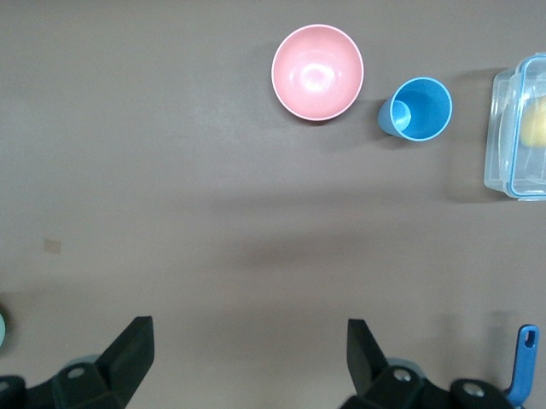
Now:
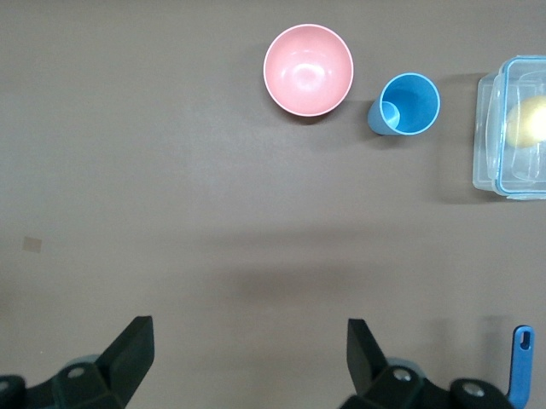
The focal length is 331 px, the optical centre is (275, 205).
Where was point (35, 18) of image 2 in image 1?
[41, 22]
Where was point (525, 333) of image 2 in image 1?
[530, 332]
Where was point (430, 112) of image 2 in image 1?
[442, 116]
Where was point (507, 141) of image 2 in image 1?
[521, 142]
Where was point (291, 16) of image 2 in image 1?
[299, 13]
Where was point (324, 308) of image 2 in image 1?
[333, 304]
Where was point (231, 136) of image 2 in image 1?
[240, 139]
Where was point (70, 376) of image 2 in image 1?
on the gripper
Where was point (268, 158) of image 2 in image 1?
[277, 160]
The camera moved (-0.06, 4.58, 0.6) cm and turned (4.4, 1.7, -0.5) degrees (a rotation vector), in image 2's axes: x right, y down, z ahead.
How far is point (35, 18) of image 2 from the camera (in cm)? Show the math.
In image 1: (41, 22)
Lens distortion: small
Without the rotation = (41, 22) rotated by (-4.4, -1.7, 0.5) degrees = (37, 48)
Disparity in y = 48 − 18 = 30 px
Pixels from centre = 48 − 205 = -157 px
Depth = (focal length × move down − pixels from centre × move ahead) / disparity = (331 × 4.58 − (-157) × 0.6) / 30 = (1515.98 − (-94.2)) / 30 = 1610.18 / 30 = 53.7 cm
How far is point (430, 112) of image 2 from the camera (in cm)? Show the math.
In image 1: (442, 116)
Lens distortion: small
Without the rotation = (442, 116) rotated by (-4.4, -1.7, 0.5) degrees = (428, 145)
Disparity in y = 145 − 112 = 33 px
Pixels from centre = 145 − 205 = -60 px
Depth = (focal length × move down − pixels from centre × move ahead) / disparity = (331 × 4.58 − (-60) × 0.6) / 33 = (1515.98 − (-36)) / 33 = 1551.98 / 33 = 47.0 cm
